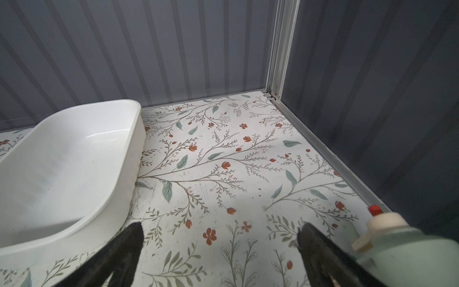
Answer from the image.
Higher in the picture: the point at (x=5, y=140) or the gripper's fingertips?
The point at (x=5, y=140)
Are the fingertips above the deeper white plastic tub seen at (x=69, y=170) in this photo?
No
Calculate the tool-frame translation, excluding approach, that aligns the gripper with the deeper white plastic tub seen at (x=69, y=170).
Left 25.4 centimetres, then down 7.9 centimetres
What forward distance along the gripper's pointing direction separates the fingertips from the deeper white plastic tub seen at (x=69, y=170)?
16.2 centimetres
